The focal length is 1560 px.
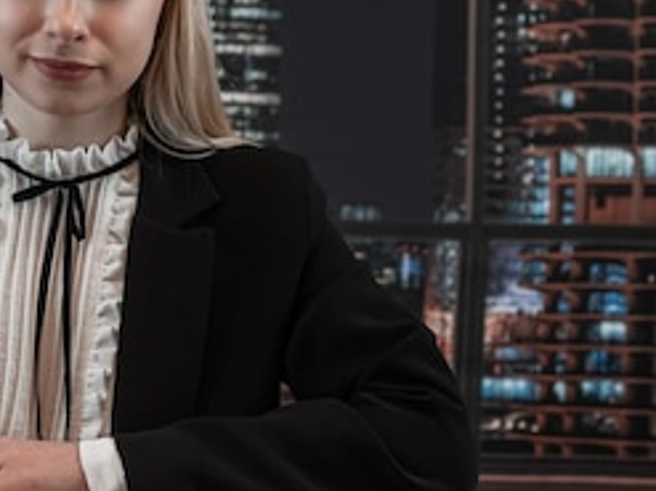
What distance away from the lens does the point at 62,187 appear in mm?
1646

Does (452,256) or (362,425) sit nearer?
(362,425)

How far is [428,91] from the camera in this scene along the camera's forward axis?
4129 millimetres

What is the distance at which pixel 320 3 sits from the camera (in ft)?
13.5

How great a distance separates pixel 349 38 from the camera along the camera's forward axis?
4.14 m

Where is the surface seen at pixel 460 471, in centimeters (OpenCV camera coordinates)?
(12, 20, 139)

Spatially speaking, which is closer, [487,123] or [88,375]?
[88,375]

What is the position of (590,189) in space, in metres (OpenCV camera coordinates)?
(0.68, -0.15, 4.18)

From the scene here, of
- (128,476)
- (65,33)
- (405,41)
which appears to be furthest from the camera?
(405,41)

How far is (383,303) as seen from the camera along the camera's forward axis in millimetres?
1629

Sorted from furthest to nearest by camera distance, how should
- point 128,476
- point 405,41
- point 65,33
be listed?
point 405,41
point 65,33
point 128,476

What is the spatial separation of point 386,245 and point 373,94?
399 millimetres

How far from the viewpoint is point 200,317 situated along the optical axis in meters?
1.61

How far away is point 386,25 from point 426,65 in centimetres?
15

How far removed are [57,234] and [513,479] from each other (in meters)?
2.69

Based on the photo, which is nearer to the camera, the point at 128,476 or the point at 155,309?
the point at 128,476

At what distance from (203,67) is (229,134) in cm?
10

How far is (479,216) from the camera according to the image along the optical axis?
412cm

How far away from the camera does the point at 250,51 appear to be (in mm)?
4124

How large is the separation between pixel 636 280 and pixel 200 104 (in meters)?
2.62

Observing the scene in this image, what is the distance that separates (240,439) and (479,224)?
112 inches

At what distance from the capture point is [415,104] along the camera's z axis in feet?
13.6

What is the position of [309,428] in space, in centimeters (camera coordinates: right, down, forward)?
(-2, 16, 137)
